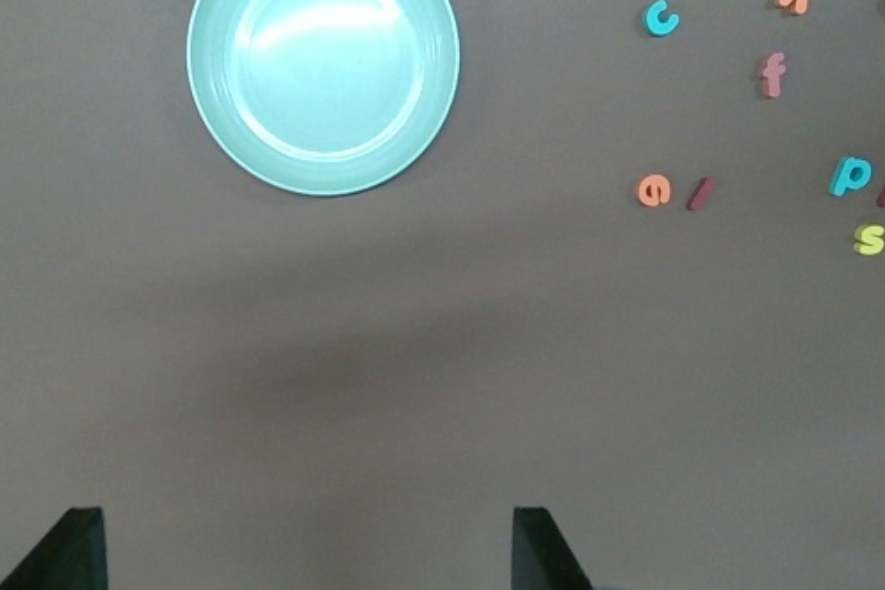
Straight-line range from the fingertips to the green plate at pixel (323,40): 16.4 in.
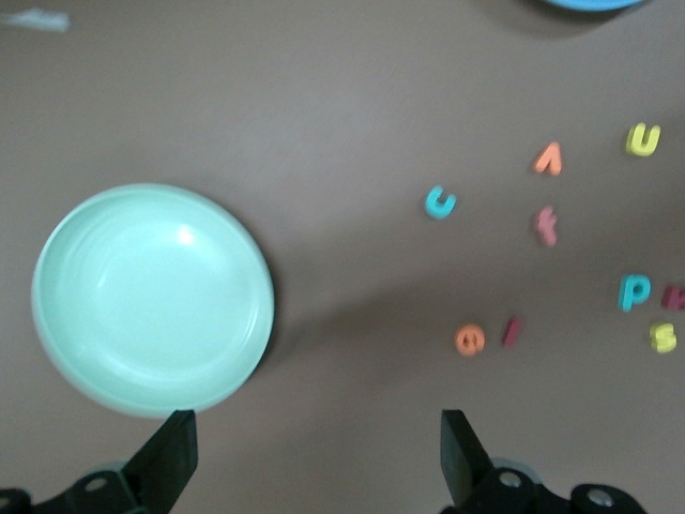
Straight-line range from the fingertips to the green plate at pixel (153,291): 10.1 in.
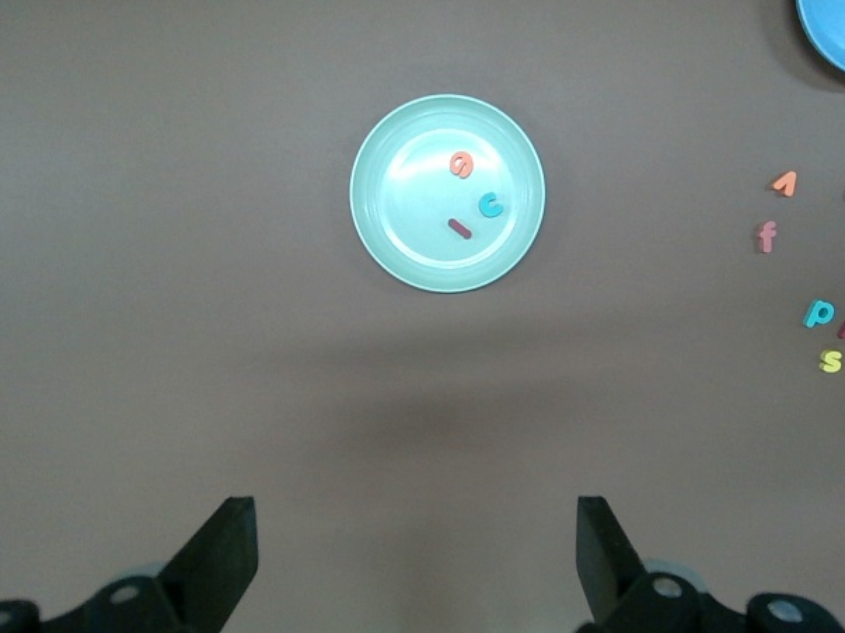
Straight-line range from the fingertips to the green plate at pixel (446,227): 17.0 in.
